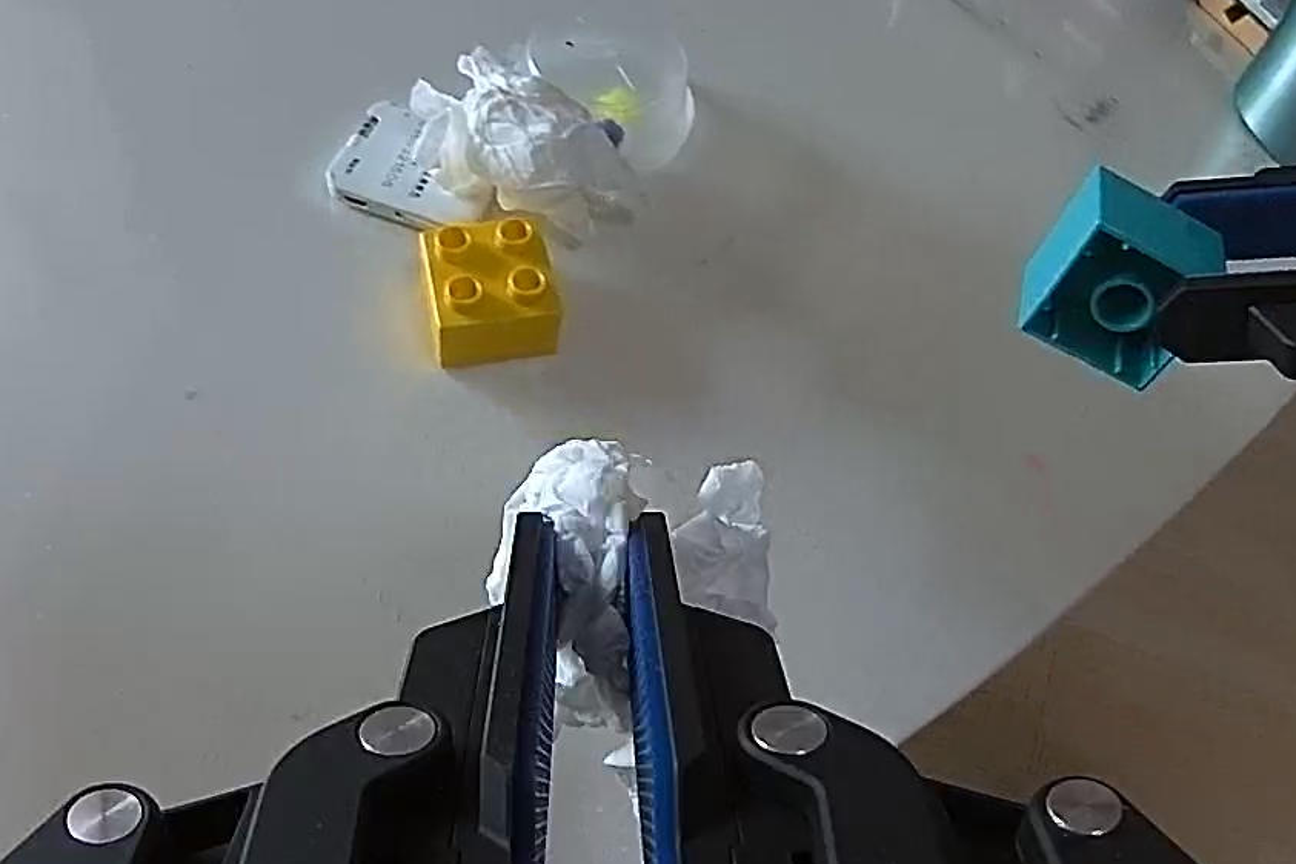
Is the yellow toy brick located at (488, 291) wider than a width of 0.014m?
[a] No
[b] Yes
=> [b]
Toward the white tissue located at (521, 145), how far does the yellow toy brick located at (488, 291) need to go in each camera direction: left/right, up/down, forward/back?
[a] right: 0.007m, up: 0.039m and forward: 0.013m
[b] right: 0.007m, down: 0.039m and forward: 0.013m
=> [a]
